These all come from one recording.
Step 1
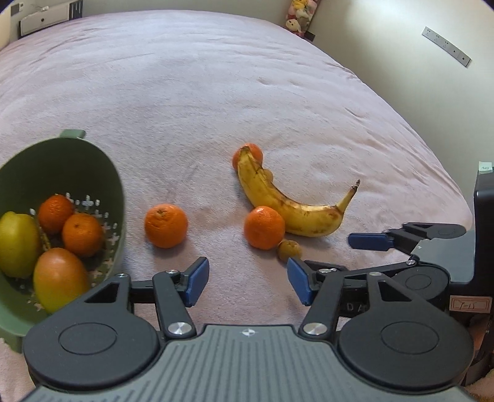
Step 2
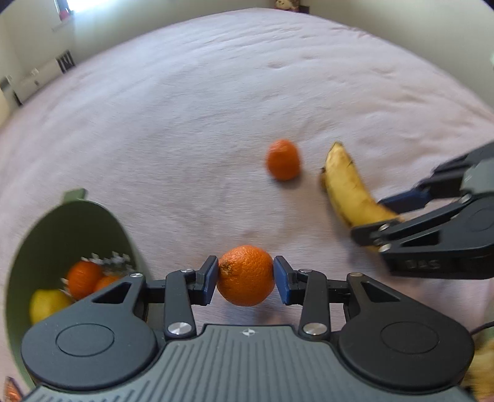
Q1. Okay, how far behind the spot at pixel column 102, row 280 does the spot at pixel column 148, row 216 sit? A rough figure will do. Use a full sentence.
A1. The distance from the camera to the spot at pixel column 148, row 216 exceeds that to the spot at pixel column 102, row 280 by 0.07 m.

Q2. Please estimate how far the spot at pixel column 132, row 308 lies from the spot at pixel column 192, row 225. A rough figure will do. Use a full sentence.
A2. A string stretched from the spot at pixel column 132, row 308 to the spot at pixel column 192, row 225 would measure 0.18 m.

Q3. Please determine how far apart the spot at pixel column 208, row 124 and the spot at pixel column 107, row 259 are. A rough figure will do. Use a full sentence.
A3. The 3D distance between the spot at pixel column 208, row 124 and the spot at pixel column 107, row 259 comes to 0.24 m.

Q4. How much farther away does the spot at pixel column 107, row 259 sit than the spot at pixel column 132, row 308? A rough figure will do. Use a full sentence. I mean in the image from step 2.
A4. Compared with the spot at pixel column 132, row 308, the spot at pixel column 107, row 259 is farther from the lens by 0.16 m.

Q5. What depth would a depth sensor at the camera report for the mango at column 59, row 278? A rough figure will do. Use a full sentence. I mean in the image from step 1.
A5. The estimated depth of the mango at column 59, row 278 from the camera is 0.14 m.

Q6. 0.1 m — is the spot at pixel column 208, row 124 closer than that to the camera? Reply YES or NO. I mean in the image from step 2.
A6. NO.

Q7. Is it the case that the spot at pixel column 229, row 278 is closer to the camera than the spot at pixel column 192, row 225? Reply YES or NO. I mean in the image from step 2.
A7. YES.

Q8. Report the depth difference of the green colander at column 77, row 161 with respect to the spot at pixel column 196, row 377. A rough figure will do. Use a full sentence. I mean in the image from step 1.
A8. The depth gap between the spot at pixel column 196, row 377 and the farther green colander at column 77, row 161 is 0.15 m.

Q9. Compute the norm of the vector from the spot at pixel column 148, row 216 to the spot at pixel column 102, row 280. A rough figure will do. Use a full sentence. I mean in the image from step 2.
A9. The actual distance between the spot at pixel column 148, row 216 and the spot at pixel column 102, row 280 is close to 0.10 m.

